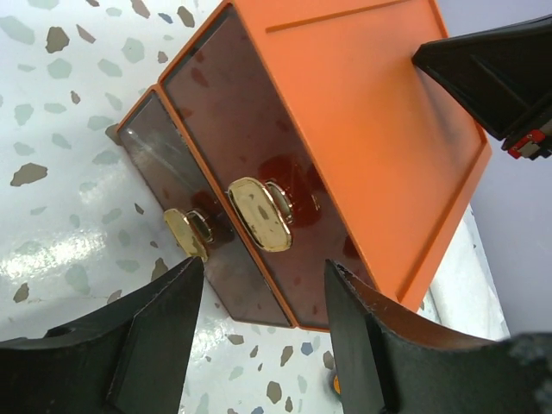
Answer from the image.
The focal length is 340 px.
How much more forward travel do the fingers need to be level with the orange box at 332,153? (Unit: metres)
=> Roughly 0.03 m ahead of the tips.
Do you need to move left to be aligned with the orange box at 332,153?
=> no
